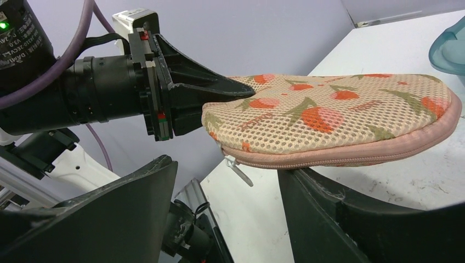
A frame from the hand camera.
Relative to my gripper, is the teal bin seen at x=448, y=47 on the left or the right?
Easy: right.
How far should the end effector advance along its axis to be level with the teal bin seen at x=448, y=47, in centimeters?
24.1 centimeters ahead.
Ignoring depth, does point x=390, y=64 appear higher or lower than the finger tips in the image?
In the image, point x=390, y=64 appears higher than the finger tips.
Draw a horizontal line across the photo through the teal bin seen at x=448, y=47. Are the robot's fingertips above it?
No.
